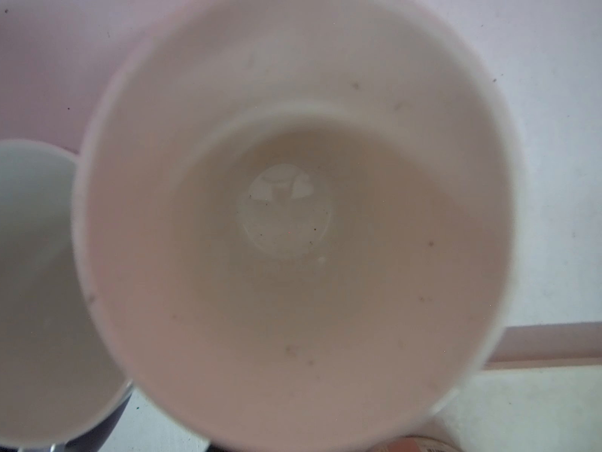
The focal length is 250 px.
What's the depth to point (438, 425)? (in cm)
15.7 cm
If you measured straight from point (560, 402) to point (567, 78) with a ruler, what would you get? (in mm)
171 mm
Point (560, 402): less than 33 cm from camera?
Yes
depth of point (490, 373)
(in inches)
6.2 in
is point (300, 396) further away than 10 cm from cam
No
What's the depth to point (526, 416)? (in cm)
15.7 cm
